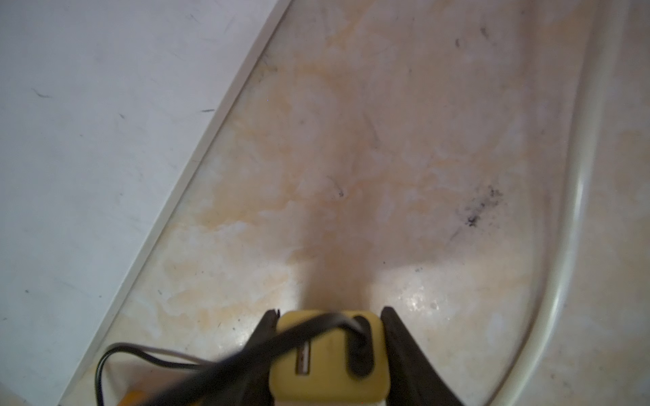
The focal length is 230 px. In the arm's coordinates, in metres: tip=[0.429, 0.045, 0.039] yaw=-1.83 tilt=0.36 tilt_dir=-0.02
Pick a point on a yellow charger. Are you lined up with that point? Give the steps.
Yellow charger: pixel (330, 383)
Where the gripper would land: (328, 329)
Offset right in the picture ≈ 0.003 m
Offset up in the picture ≈ 0.001 m
Picture right, in the arm's axes = (cos(yaw), sin(yaw)) = (cos(-1.83), sin(-1.83)) = (-0.256, -0.967)
Picture up, in the arm's axes = (-sin(yaw), cos(yaw)) = (0.967, -0.256)
Move = offset right × picture right + offset up × picture up = 0.003 × (-0.256, -0.967) + 0.001 × (0.967, -0.256) = (0.000, -0.003) m
Goal = tip + move = (0.429, 0.045) + (0.000, -0.003) = (0.429, 0.042) m
Distance to move = √(0.000² + (-0.003)²) = 0.003 m
Lined up (within 0.02 m)? 0.003 < 0.02, so yes
